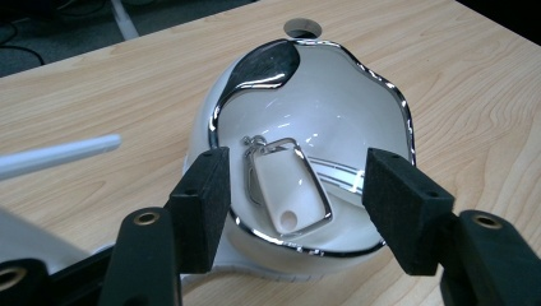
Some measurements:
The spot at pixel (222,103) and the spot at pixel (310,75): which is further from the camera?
the spot at pixel (310,75)

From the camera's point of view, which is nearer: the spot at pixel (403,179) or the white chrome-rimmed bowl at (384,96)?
the spot at pixel (403,179)

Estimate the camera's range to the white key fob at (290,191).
17.7 centimetres

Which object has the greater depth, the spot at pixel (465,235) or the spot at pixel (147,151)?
the spot at pixel (147,151)

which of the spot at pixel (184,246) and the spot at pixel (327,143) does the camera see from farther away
the spot at pixel (327,143)

